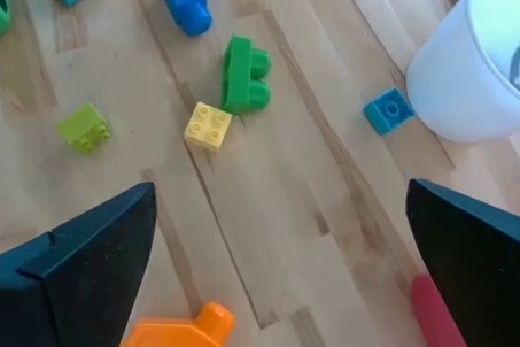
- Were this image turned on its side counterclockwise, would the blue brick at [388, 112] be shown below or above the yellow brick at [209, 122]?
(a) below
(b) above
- b
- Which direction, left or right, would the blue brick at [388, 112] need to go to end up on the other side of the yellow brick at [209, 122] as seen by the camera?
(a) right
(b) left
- b
